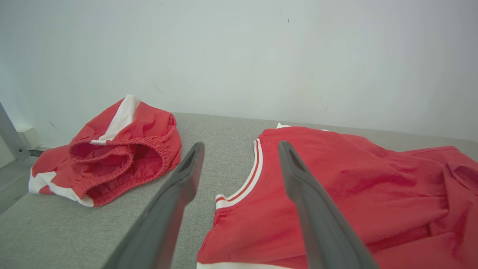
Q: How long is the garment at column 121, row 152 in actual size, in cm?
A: approximately 20.5cm
